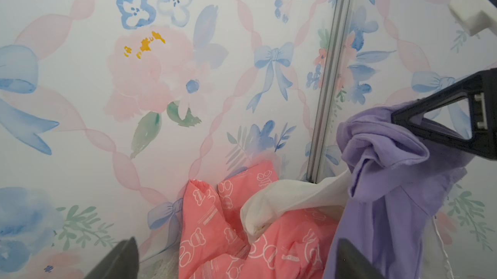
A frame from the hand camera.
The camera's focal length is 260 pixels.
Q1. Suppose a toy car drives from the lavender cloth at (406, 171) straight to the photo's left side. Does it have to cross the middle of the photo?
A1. yes

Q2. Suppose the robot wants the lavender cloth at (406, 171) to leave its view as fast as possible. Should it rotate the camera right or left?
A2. left

